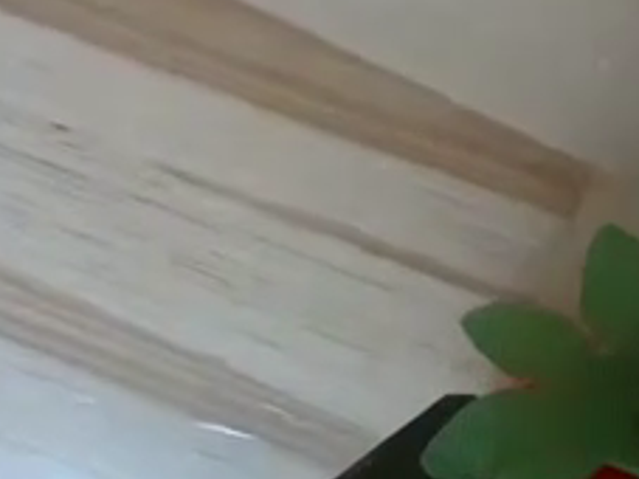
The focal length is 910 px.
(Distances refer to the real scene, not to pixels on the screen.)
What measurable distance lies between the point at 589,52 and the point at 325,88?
0.095 feet

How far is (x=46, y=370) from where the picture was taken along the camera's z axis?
0.415 feet

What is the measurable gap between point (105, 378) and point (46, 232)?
0.020m

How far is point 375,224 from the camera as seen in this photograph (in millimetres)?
105

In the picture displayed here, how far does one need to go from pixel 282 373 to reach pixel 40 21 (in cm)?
4.8

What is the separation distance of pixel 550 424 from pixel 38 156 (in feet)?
0.219

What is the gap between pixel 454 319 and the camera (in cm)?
10.6

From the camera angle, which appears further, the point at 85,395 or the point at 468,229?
the point at 85,395

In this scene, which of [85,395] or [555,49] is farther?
[85,395]

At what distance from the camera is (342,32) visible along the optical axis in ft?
0.328

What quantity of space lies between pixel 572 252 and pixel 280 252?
0.112 feet

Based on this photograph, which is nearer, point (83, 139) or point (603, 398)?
point (603, 398)

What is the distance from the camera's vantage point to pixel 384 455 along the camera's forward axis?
0.087 m

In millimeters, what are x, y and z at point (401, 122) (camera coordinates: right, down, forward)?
(9, -13, 101)

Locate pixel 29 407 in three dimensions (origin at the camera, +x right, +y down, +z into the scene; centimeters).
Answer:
(-3.6, 2.2, 12.9)

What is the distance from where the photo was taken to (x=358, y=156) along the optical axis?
103mm

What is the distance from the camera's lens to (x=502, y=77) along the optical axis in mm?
95

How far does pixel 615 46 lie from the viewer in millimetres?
90

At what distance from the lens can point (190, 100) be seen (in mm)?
108

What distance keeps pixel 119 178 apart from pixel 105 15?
0.060ft

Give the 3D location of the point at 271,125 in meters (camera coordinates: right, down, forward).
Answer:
(-0.005, -0.013, 0.106)
